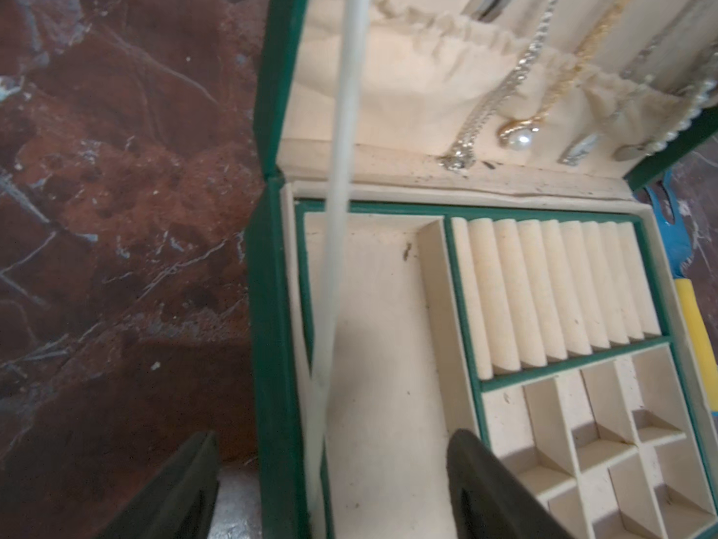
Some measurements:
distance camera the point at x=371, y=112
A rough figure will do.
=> approximately 0.12 meters
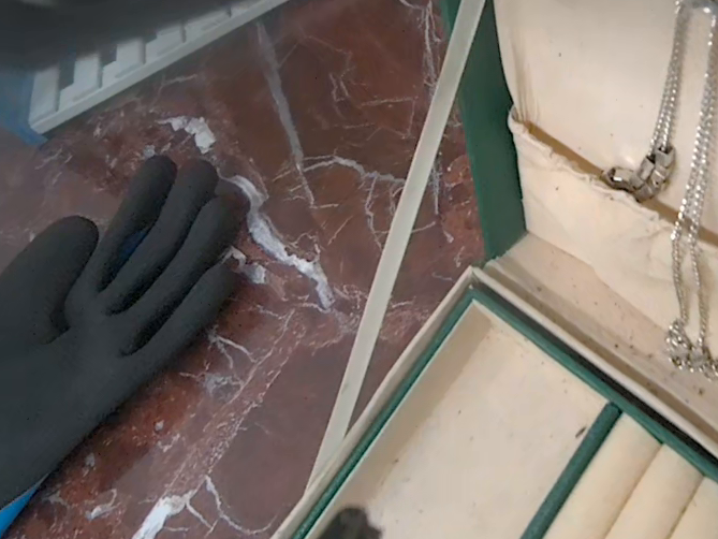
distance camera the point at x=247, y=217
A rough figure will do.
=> approximately 0.43 meters
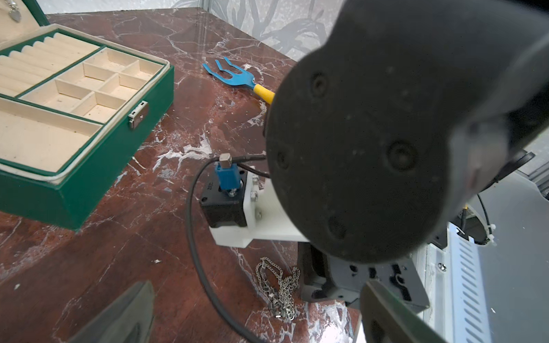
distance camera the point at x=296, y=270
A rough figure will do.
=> approximately 0.25 meters
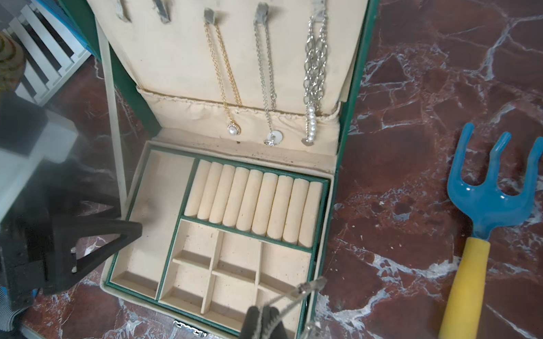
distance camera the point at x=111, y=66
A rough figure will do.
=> approximately 0.22 meters
